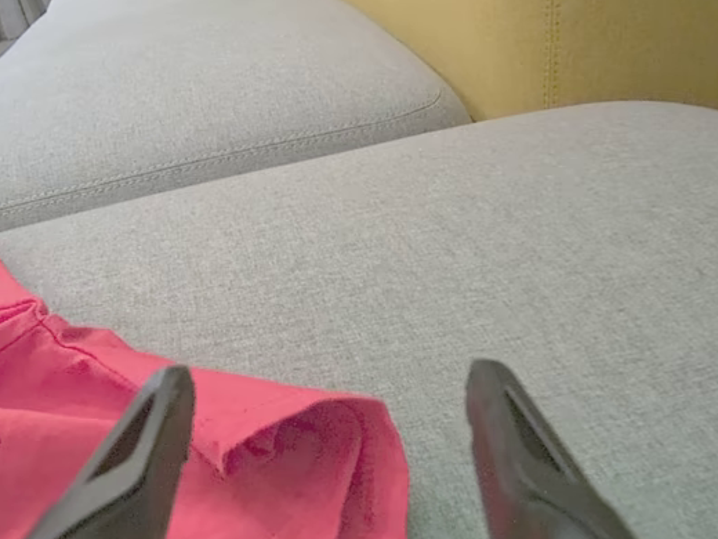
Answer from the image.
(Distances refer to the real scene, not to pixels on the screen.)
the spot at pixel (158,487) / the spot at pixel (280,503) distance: 9.6 centimetres.
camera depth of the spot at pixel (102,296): 30.7 centimetres.
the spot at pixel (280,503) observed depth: 17.8 centimetres.
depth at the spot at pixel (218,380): 19.7 centimetres.
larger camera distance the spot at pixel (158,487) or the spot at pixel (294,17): The spot at pixel (294,17).
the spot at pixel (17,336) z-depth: 22.7 centimetres.
